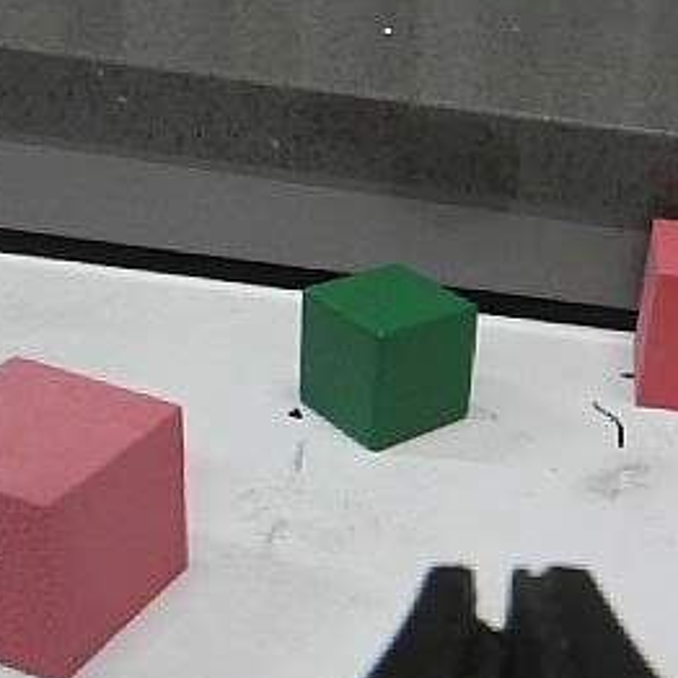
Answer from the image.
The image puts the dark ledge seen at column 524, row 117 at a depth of 21 in.
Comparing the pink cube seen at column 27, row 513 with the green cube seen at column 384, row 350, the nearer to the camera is the pink cube.
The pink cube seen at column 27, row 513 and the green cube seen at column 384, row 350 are 6 in apart.
